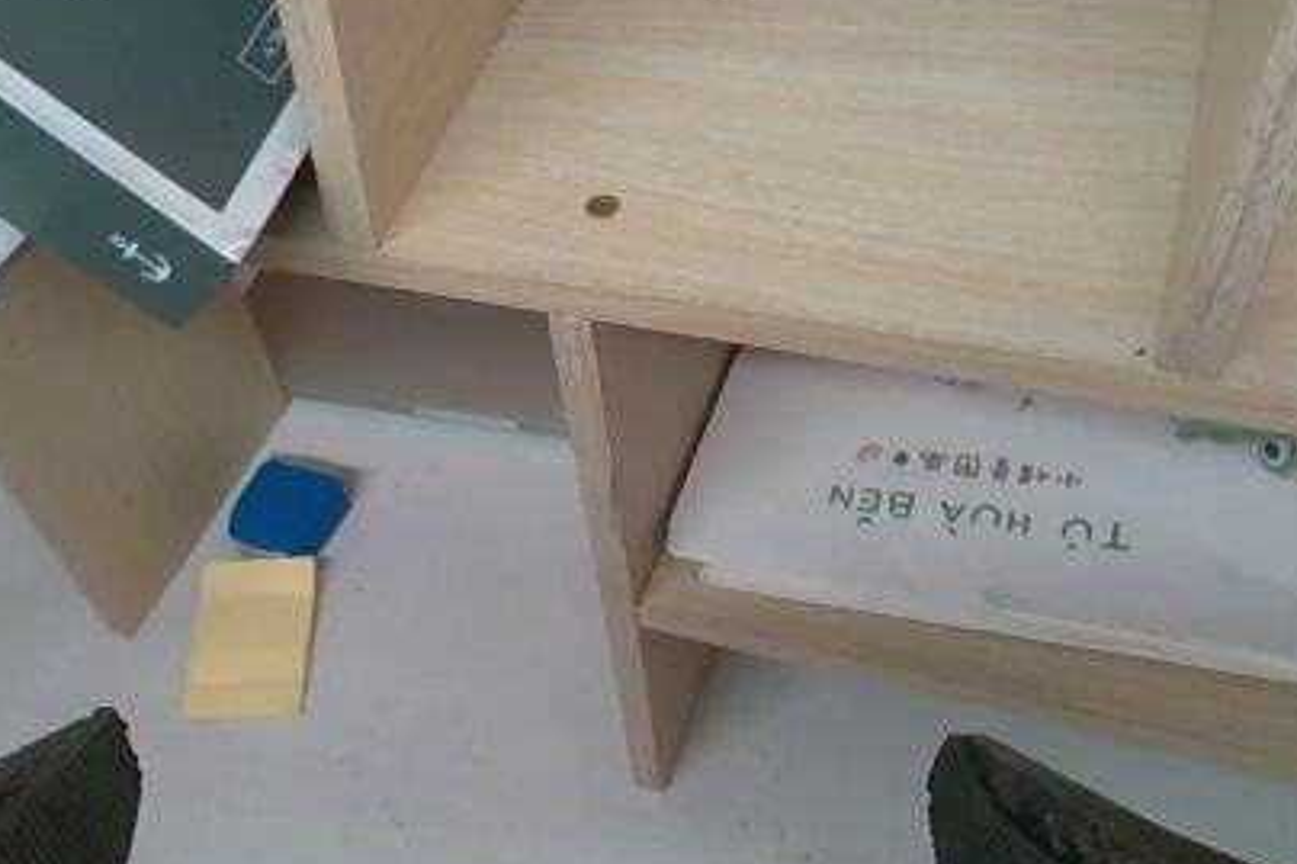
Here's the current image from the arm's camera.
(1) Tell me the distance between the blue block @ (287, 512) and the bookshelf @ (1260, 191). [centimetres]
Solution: Approximately 43.7 cm.
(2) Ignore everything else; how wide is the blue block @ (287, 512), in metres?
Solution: It measures about 0.047 m.
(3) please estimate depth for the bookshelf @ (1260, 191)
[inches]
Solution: 8.3 in.
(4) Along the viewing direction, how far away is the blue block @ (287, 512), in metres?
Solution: About 0.576 m from the camera.
